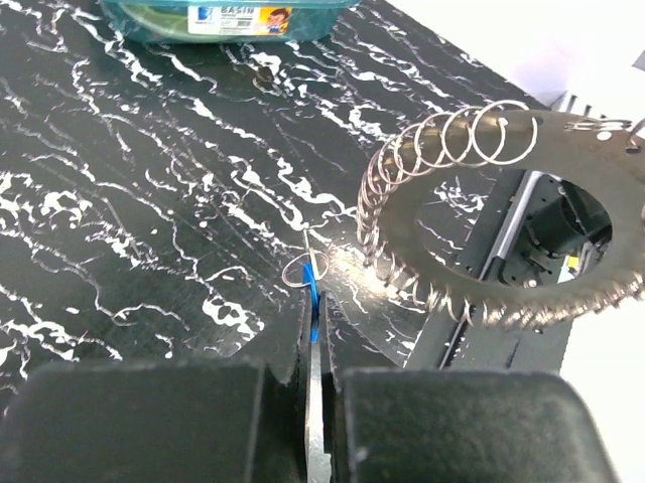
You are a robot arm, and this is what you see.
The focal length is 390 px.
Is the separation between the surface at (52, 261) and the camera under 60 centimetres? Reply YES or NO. YES
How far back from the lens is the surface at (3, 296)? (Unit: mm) It's 342 millimetres away.
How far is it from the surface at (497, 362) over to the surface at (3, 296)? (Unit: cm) About 48.6 centimetres, straight-line.
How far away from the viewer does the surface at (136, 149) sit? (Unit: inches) Maybe 16.9 inches.
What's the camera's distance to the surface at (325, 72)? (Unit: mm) The surface at (325, 72) sits about 543 millimetres away.
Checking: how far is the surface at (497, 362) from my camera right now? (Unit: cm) The surface at (497, 362) sits about 42.7 centimetres away.
